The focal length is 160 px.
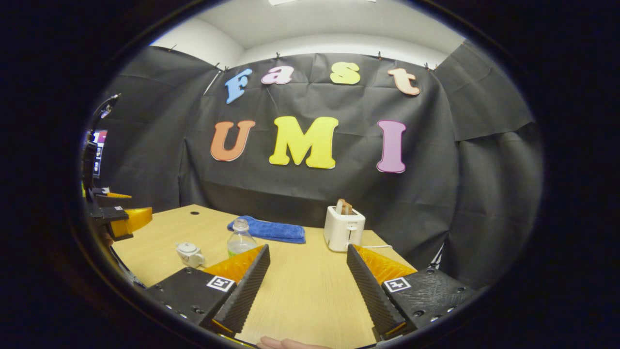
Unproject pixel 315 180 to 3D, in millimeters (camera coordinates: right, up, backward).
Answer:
(40, 52, -829)

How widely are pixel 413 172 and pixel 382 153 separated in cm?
21.3

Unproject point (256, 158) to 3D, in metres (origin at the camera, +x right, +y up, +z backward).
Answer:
(-0.298, 0.203, -0.890)

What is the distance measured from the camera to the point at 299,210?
85.1 centimetres

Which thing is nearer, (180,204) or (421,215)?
(421,215)

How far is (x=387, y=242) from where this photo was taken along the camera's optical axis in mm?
773

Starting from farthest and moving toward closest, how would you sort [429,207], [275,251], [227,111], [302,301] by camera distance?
[227,111], [429,207], [275,251], [302,301]

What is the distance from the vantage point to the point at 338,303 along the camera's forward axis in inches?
10.53

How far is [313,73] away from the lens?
807 millimetres

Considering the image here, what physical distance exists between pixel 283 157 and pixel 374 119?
0.56 metres

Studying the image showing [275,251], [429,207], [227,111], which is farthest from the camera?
[227,111]

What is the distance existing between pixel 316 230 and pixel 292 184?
0.30 m

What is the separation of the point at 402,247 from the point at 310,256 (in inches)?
23.95

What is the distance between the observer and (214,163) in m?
0.95

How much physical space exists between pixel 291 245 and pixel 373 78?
3.842 ft

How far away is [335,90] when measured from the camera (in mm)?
786

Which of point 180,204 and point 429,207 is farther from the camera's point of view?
point 180,204

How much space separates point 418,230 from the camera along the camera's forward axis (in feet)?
2.40

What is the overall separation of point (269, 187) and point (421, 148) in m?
0.90

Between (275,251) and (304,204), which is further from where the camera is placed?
(304,204)

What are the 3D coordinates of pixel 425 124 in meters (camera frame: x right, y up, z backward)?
(0.699, 0.432, -0.682)

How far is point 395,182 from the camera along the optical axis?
750 millimetres

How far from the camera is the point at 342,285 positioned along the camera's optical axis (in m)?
0.34
